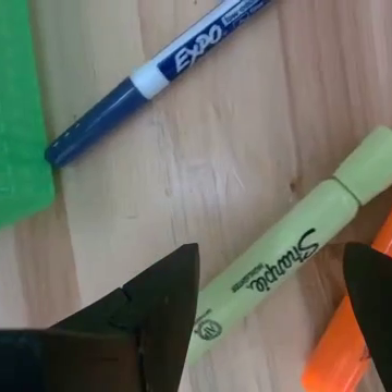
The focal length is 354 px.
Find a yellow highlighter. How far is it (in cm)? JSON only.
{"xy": [290, 242], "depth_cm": 12.0}
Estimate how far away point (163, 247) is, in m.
0.143
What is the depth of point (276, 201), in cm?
13.5
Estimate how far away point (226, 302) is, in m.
0.125
